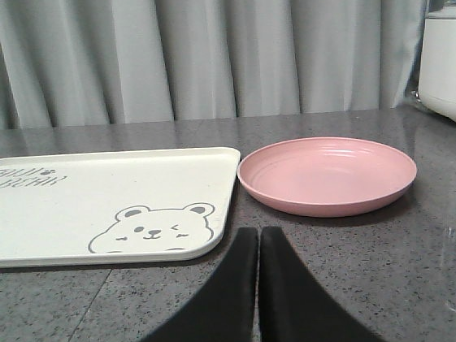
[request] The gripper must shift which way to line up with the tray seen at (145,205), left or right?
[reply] left
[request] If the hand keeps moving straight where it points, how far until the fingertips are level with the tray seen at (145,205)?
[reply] 29.6 cm
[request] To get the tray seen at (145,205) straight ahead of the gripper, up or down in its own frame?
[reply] down
